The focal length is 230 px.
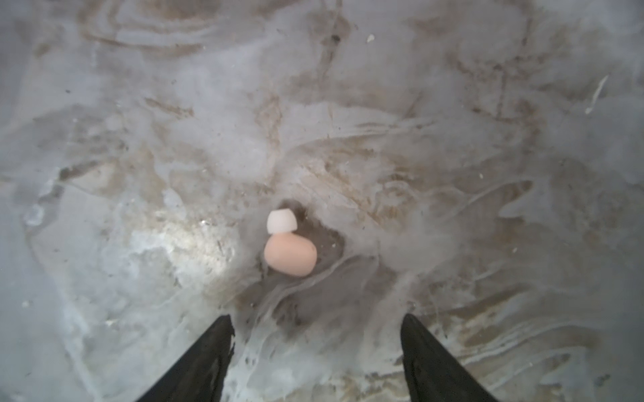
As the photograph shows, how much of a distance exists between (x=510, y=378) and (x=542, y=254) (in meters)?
0.065

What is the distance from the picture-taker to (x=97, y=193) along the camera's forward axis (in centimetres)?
9.1

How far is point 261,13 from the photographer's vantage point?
0.291 ft

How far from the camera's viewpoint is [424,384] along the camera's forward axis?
0.078m

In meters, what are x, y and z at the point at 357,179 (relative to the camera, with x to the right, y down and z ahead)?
(0.018, -0.008, 0.100)

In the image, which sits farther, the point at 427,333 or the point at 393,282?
the point at 393,282

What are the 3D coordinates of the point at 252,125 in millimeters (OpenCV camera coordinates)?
(-27, -29, 93)

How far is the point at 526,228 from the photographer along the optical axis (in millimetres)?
110

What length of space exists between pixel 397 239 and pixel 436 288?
3.2 cm

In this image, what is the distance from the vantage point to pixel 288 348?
0.107 metres

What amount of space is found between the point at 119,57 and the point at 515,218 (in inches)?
7.25

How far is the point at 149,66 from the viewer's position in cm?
8.7

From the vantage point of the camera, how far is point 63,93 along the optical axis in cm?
8.6

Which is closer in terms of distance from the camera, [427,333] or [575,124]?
[427,333]

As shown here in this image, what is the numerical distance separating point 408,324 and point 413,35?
111mm

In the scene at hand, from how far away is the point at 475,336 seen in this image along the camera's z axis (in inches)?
4.54

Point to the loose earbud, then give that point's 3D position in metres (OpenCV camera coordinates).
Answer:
(290, 255), at (-0.012, 0.024, 0.100)
